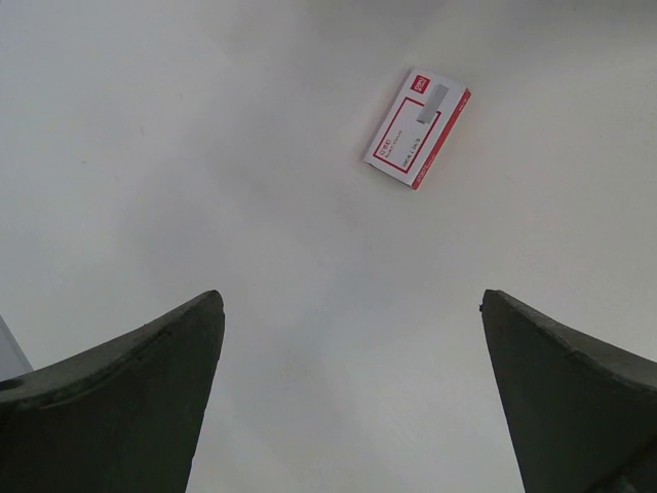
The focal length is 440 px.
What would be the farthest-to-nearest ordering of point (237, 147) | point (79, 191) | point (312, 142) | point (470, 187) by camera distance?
point (79, 191) → point (237, 147) → point (312, 142) → point (470, 187)

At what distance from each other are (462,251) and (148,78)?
300mm

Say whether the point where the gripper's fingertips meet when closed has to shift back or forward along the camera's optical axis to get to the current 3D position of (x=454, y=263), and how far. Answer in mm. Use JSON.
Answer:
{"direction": "forward", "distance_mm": 120}

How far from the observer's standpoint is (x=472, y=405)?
0.849ft

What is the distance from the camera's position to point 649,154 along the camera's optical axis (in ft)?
0.747

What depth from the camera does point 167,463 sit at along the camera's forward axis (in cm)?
10.8

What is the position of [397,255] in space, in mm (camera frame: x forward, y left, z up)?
(284, -45, -6)

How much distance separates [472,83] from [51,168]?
38.3 centimetres

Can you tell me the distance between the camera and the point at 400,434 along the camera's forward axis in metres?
0.276

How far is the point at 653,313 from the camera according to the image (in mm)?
223

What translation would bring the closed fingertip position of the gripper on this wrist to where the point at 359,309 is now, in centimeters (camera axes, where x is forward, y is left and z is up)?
(14.4, -1.3, -2.3)

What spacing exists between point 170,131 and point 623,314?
34.7 cm

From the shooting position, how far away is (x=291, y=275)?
0.316m

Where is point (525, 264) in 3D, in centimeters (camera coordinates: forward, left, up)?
(25.1, -11.5, -1.0)

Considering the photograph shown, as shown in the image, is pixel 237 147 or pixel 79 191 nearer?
pixel 237 147

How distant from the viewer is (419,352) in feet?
0.900

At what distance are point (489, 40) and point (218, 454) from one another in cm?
34.1

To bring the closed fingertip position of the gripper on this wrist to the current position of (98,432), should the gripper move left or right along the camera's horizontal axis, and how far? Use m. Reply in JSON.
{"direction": "left", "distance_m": 0.049}

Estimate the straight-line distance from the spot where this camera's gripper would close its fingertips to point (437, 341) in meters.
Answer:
0.141

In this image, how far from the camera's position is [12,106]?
0.458 m

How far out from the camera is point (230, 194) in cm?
34.2

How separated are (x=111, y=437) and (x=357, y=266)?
0.725 ft

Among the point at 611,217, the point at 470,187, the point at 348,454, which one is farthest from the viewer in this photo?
the point at 348,454

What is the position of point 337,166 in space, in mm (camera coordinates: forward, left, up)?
(306, -7, 55)

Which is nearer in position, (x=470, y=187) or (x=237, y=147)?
(x=470, y=187)

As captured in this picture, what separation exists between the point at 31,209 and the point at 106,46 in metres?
0.168

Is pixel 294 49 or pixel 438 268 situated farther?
pixel 294 49
